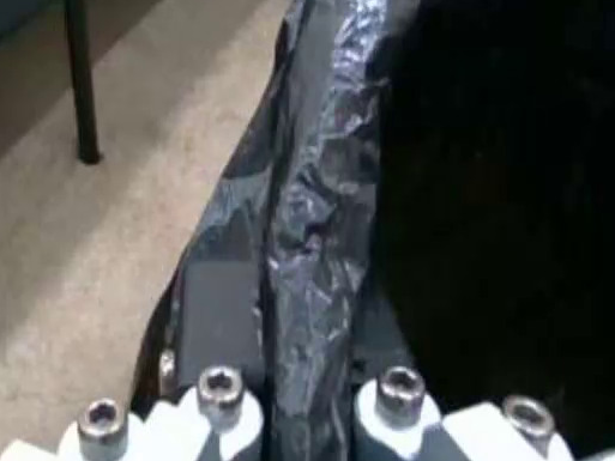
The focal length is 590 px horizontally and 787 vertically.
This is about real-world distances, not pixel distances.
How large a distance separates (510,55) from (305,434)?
0.14m

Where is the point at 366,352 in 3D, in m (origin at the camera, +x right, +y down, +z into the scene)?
(0.009, 0.014, 0.095)

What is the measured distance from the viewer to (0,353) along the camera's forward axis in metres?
0.52

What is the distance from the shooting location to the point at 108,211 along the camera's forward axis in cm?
65.5

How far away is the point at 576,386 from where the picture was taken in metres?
0.24

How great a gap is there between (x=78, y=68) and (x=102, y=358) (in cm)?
26.7

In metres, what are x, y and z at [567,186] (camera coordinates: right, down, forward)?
(0.089, -0.011, 0.220)

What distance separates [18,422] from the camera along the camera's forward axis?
1.574 feet

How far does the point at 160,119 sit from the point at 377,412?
731mm

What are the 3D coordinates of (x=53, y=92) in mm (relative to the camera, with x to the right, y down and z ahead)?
(-352, -144, 775)

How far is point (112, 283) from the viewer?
0.59 m

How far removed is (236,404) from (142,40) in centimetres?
87.8

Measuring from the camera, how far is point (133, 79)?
0.82m

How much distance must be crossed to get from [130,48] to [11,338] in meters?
0.45

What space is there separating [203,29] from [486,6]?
82.2 cm

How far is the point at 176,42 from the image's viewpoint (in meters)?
0.90

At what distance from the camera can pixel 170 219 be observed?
26.15 inches

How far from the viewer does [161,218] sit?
66.2 cm

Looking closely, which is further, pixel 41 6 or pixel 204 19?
pixel 204 19
